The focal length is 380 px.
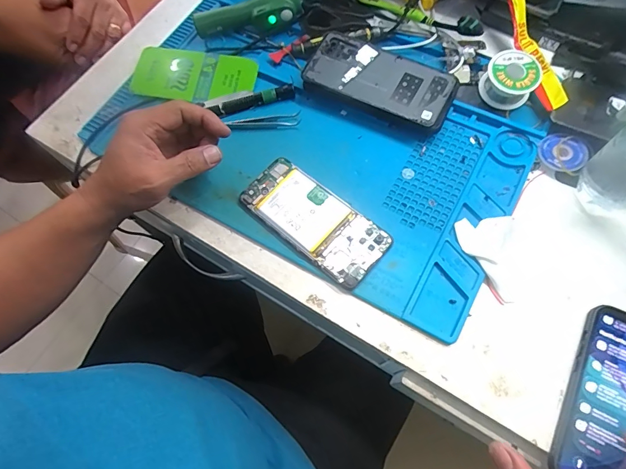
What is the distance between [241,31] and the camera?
50.6cm

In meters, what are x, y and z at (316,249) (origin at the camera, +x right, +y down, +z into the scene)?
(0.004, 0.014, 0.369)

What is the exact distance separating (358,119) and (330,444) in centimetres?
39.9

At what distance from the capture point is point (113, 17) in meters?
0.613

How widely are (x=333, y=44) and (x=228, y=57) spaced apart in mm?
137

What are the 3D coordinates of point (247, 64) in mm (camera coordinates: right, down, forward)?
(-82, -215, 478)

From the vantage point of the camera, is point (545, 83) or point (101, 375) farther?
point (545, 83)

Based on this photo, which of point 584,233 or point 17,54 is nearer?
point 584,233

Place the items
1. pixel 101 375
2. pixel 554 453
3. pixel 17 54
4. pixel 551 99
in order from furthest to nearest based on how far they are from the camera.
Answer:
pixel 17 54 → pixel 551 99 → pixel 101 375 → pixel 554 453

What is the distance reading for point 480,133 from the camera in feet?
1.359

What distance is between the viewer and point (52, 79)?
69.3 centimetres

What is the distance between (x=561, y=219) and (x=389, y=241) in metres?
0.172

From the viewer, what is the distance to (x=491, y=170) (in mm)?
398

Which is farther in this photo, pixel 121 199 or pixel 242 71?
pixel 242 71

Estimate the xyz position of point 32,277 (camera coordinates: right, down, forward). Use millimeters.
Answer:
(-281, 43, 380)

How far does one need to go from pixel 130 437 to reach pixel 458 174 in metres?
0.385

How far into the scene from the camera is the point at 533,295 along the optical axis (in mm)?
347

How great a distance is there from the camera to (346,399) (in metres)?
0.482

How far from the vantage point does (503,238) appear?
36.4cm

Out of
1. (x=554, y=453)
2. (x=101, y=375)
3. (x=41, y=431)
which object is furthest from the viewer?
(x=101, y=375)

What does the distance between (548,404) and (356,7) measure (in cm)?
48.7

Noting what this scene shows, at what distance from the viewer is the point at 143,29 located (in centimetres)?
55.7

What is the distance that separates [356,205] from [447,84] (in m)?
0.165
